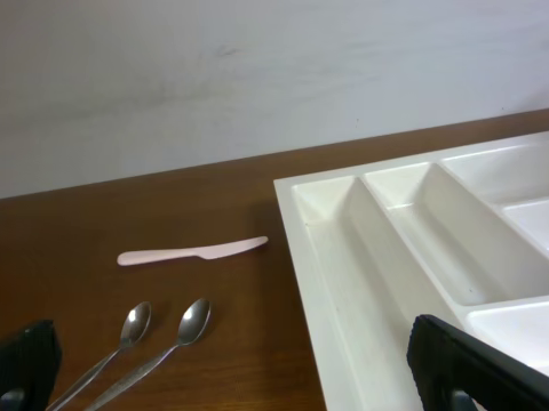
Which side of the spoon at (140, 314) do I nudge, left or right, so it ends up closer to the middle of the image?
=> left
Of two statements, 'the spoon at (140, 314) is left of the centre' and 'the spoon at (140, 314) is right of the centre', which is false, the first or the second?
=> the second
